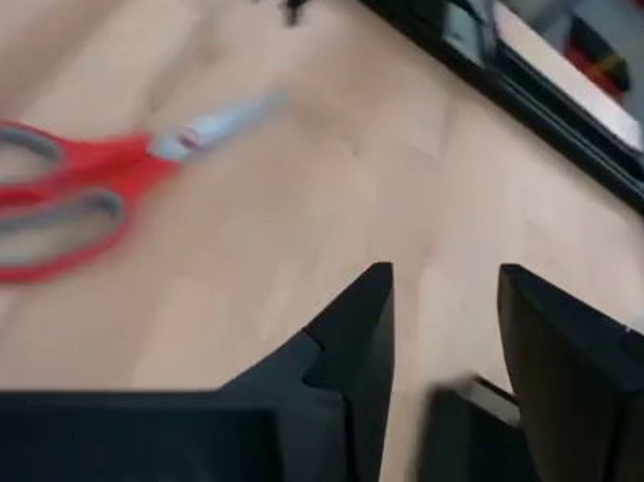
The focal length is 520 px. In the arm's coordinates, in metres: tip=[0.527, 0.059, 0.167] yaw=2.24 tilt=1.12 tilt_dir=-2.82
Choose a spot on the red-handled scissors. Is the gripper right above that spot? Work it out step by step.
Red-handled scissors: at (97, 176)
Going straight down, the gripper lands at: (189, 432)
Error right in the picture ~ -0.070 m
Error up in the picture ~ 0.100 m
Picture right, in the arm's axes = (cos(yaw), sin(yaw)) = (cos(2.24), sin(2.24)) = (-0.620, 0.784)
Picture up, in the arm's axes = (-sin(yaw), cos(yaw)) = (-0.784, -0.620)
Move = error right * picture right + error up * picture up = -0.070 * (-0.620, 0.784) + 0.100 * (-0.784, -0.620) = (-0.035, -0.117) m
New position = tip + move = (0.527, 0.059) + (-0.035, -0.117) = (0.492, -0.058) m
Distance to move = sqrt((-0.035)**2 + (-0.117)**2) = 0.122 m
Lined up (within 0.02 m)? 0.122 >= 0.02, so no
